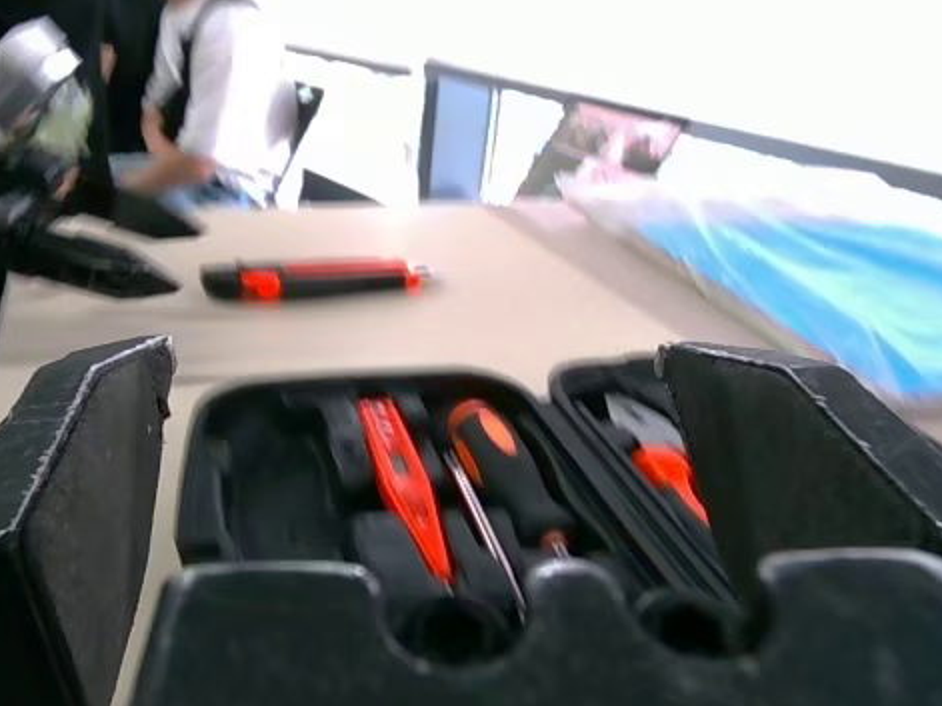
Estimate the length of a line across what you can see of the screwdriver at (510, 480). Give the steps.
True span ≈ 2.1 cm
Edges: (488, 494), (536, 465)
Span in the image = sqrt((536 - 488)^2 + (494 - 465)^2) = 56 px
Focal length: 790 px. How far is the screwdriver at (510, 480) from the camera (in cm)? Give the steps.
Distance from the camera = focal length * true span / span in the image = 790 * 2.1 / 56 = 29.6 cm
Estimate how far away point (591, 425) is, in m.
0.305
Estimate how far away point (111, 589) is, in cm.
7.3
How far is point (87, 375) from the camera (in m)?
0.077
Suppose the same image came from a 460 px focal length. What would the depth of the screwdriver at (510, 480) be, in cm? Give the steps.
Distance from the camera = focal length * true span / span in the image = 460 * 2.1 / 56 = 17.2 cm
